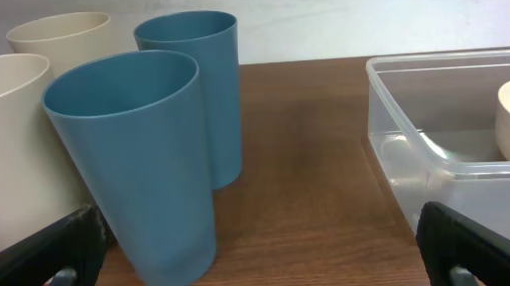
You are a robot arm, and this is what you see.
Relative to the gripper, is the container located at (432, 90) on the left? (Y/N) N
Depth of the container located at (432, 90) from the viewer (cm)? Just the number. 37.9
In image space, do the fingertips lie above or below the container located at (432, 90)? below
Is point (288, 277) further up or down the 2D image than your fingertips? down
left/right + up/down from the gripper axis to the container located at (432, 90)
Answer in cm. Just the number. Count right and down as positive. [19.5, 7.9]
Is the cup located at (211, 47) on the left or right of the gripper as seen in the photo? left
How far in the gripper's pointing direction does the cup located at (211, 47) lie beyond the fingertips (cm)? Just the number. 19.5
